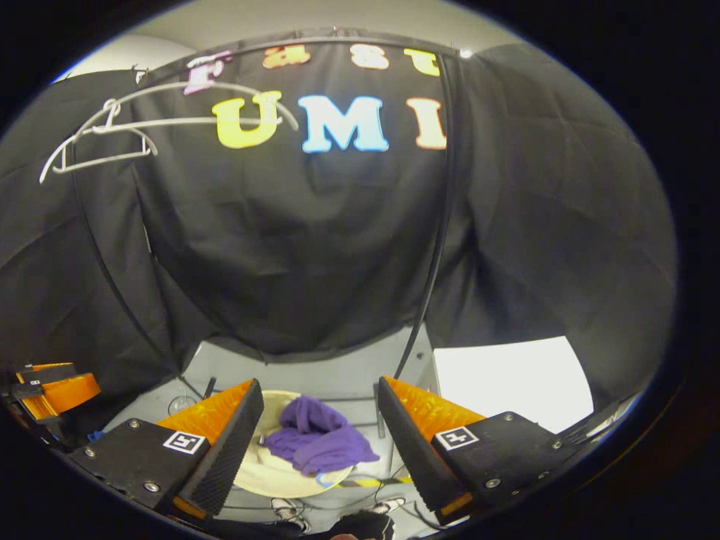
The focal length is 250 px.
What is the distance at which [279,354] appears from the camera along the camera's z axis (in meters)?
1.234

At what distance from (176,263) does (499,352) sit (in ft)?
4.853

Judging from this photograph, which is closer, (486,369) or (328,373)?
(486,369)

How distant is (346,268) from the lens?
113.2cm

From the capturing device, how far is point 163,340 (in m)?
0.899

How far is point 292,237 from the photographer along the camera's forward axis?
103.5cm

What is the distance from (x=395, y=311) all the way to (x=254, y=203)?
0.969m

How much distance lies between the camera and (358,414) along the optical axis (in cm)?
92.0

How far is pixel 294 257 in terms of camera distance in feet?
3.534

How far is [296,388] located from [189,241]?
100.4 centimetres

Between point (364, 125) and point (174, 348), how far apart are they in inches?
62.76

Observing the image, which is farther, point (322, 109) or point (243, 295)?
point (243, 295)

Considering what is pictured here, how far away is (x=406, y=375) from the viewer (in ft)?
3.741

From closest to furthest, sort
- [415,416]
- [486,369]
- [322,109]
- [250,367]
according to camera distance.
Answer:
[415,416] → [486,369] → [322,109] → [250,367]

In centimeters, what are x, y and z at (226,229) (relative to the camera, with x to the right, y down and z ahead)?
(-62.0, -22.2, 99.8)

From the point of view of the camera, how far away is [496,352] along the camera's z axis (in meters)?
0.565

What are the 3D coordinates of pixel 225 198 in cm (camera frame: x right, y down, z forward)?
(-60.7, -38.7, 94.2)
